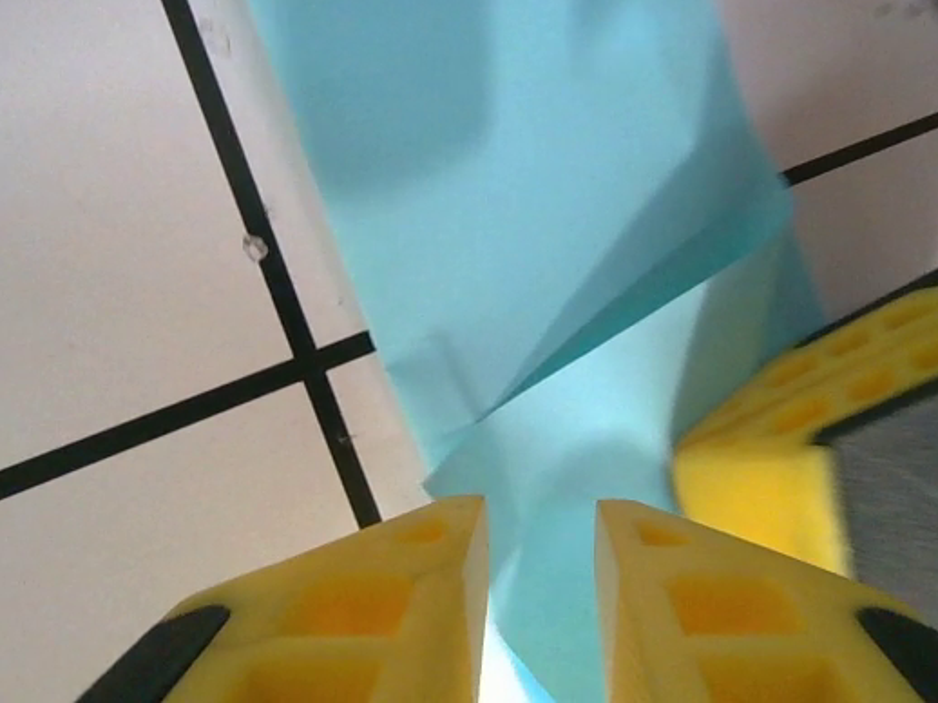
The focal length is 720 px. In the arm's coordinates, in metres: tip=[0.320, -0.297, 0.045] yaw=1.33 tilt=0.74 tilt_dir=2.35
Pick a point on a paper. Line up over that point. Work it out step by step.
Paper: at (486, 15)
Going straight down, the gripper lands at: (452, 494)
Offset right in the image ≈ 0.004 m
Offset up in the image ≈ 0.089 m
Image right, in the arm's axes = (cos(yaw), sin(yaw)) = (cos(1.33), sin(1.33)) = (0.238, 0.971)
Image up, in the arm's axes = (-sin(yaw), cos(yaw)) = (-0.971, 0.238)
Move = offset right × image right + offset up × image up = 0.004 × (0.238, 0.971) + 0.089 × (-0.971, 0.238) = (-0.085, 0.025) m
Goal = tip + move = (0.320, -0.297) + (-0.085, 0.025) = (0.235, -0.272) m
Length of the move = √((-0.085)² + 0.025²) = 0.089 m
Lined up before the move (within 0.02 m)? 0.089 ≥ 0.02, so no
